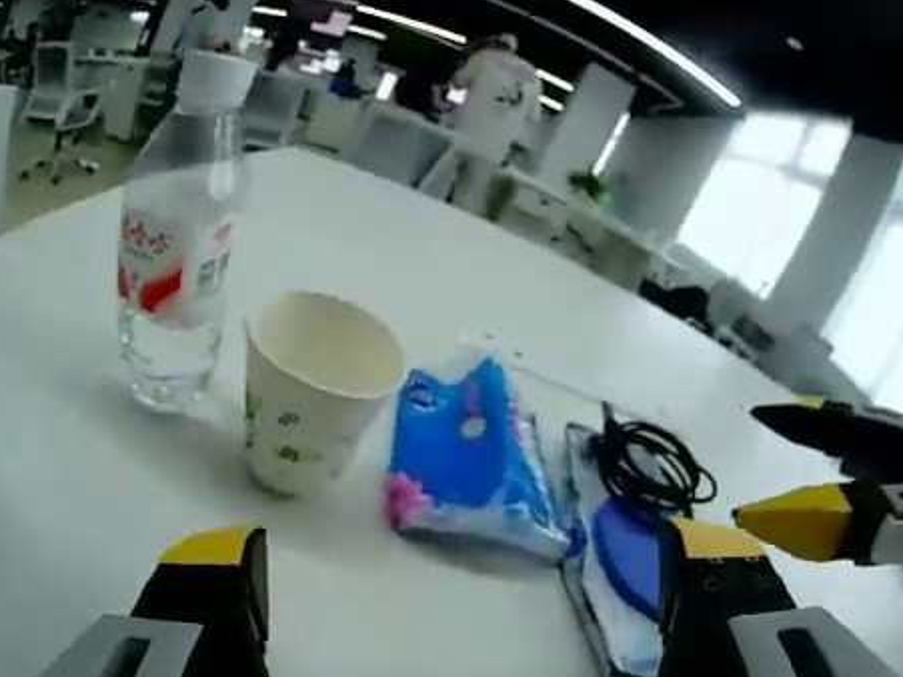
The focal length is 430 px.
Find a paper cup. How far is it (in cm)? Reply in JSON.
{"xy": [323, 361], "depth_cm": 20.0}
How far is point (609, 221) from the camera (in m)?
2.93
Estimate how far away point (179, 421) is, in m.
0.19
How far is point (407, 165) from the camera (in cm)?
150.1
